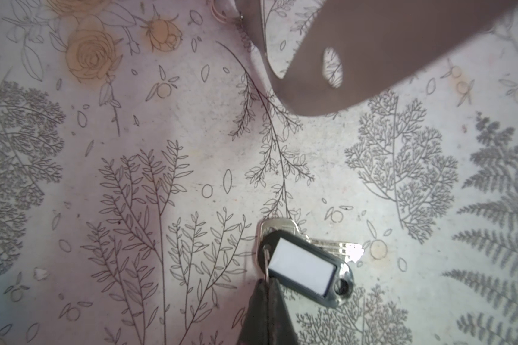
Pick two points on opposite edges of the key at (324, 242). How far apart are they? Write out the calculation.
Real span ≈ 5.4 cm
Opposite edges: (260, 224), (362, 253)
Span in pixels = √((362 - 260)² + (253 - 224)²) = 106 px
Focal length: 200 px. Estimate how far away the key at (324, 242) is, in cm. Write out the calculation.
Distance from the camera = focal length · real span / span in pixels = 200 · 5.4 / 106 = 10.2 cm
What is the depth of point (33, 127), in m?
0.10
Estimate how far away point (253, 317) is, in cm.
7.0
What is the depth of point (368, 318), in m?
0.10
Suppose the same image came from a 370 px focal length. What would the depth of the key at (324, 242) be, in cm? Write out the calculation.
Distance from the camera = focal length · real span / span in pixels = 370 · 5.4 / 106 = 18.8 cm
